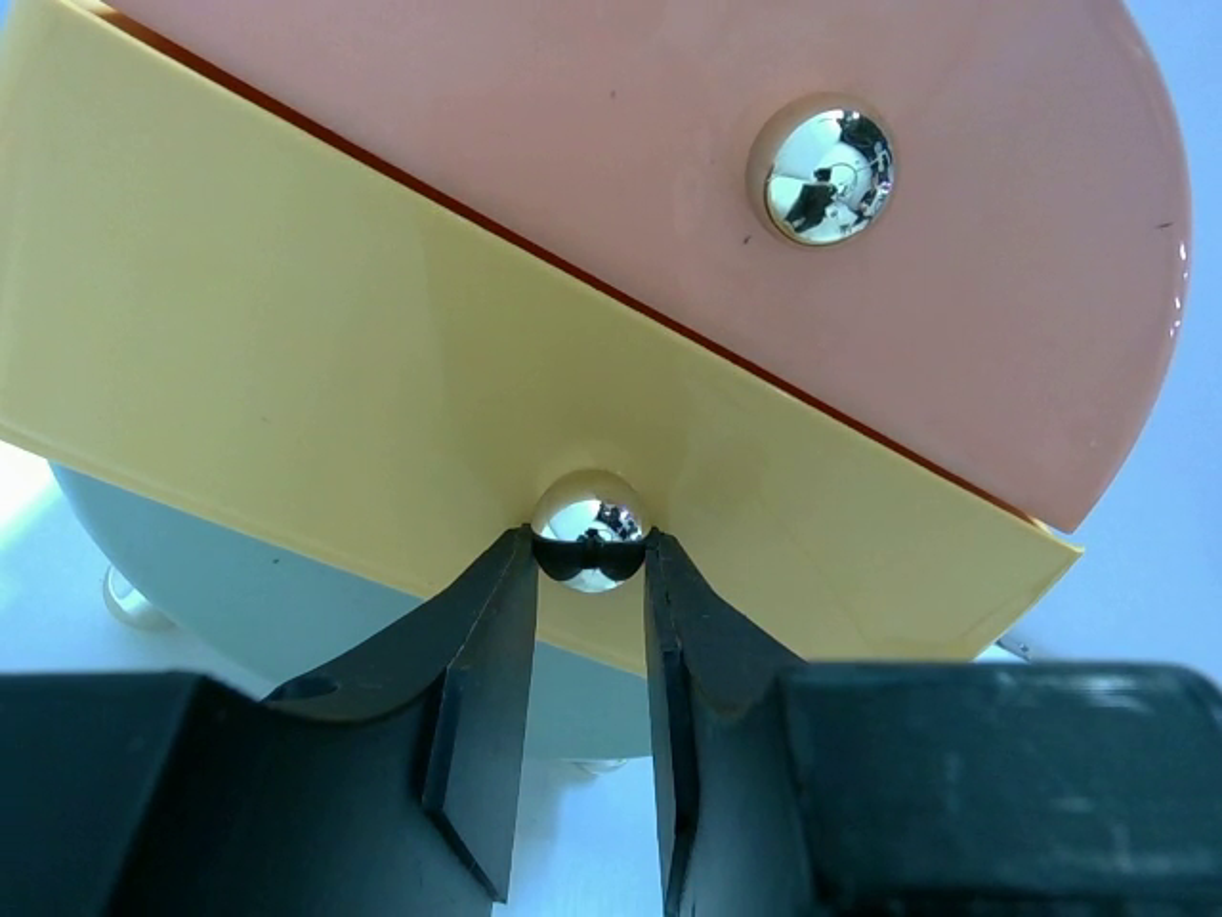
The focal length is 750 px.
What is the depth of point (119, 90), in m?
0.107
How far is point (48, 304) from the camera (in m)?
0.123
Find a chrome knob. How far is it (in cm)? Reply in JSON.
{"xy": [821, 172], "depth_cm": 11.5}
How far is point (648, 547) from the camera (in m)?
0.138
